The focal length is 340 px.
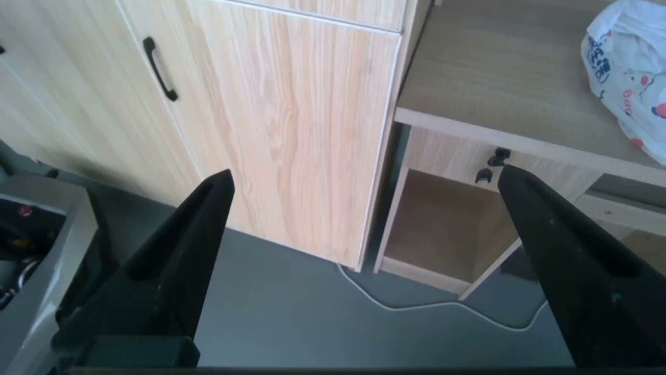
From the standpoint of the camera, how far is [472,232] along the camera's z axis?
104.9 centimetres

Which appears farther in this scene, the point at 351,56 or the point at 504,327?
the point at 504,327

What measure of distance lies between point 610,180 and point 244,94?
607 mm

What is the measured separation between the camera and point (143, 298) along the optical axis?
0.08 metres

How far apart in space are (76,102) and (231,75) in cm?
46.9

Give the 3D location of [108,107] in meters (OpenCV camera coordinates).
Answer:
(-0.498, -0.188, 0.737)

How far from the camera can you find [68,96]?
75.8 centimetres

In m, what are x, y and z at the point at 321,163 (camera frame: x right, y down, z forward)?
(-0.032, -0.060, 0.670)

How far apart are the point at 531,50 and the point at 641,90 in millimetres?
211

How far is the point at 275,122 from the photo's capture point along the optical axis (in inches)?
24.21

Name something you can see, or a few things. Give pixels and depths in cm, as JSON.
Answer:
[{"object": "floor", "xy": [417, 297], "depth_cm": 105.9}, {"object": "bag", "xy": [630, 63], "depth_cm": 46.7}]

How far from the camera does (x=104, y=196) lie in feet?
3.86

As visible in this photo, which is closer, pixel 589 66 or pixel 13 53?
pixel 589 66

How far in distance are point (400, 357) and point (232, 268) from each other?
1.845 feet

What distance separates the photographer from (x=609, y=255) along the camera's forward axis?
0.291 ft

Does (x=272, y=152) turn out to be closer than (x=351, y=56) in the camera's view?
No

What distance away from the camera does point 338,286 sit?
106.0cm

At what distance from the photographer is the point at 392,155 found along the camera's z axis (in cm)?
66.1
